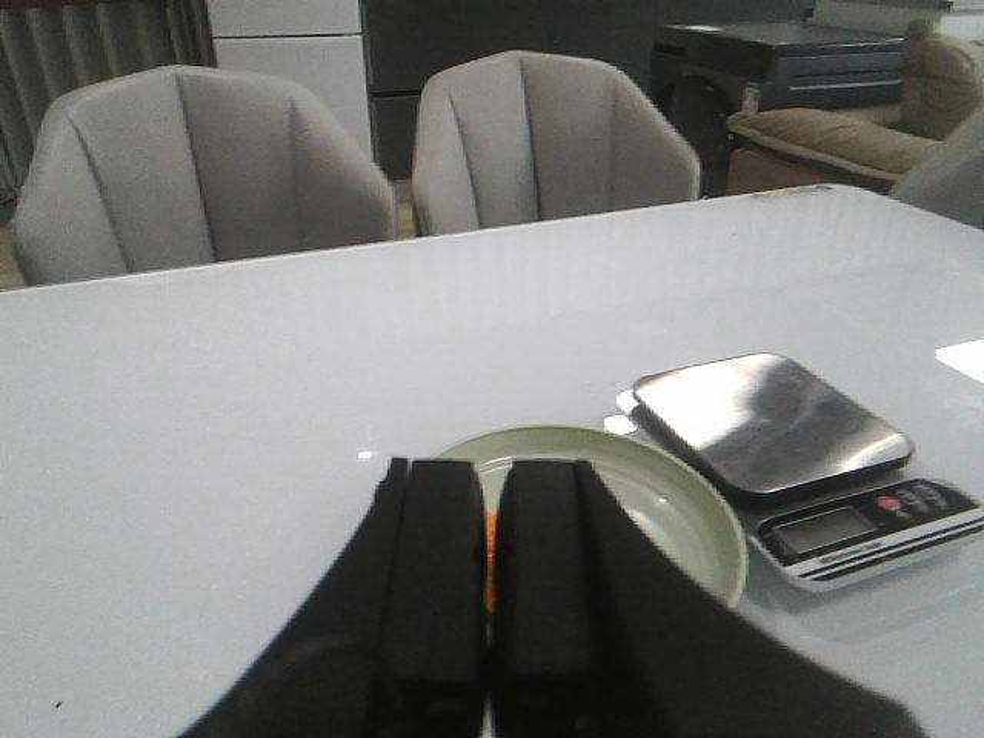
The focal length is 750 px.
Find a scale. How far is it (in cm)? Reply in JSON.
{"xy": [801, 460], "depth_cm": 46.4}
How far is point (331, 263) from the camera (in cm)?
87.6
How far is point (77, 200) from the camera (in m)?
1.01
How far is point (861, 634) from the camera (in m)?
0.39
